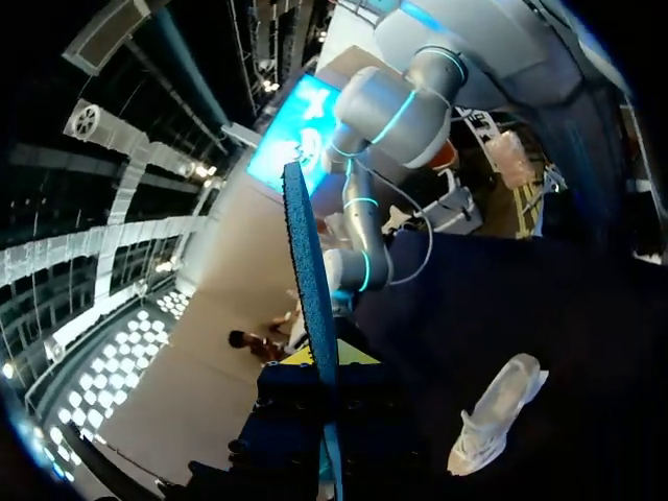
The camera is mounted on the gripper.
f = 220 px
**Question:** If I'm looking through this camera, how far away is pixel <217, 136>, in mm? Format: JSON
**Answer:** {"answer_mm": 5324}

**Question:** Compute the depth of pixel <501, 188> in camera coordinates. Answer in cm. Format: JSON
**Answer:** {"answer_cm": 139.3}

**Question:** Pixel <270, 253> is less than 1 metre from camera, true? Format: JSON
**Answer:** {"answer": false}

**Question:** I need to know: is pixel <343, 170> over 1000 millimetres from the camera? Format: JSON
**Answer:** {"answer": false}

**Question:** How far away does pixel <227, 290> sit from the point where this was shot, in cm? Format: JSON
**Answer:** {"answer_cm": 241.9}

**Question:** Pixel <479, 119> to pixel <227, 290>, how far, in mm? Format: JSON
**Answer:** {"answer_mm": 3070}

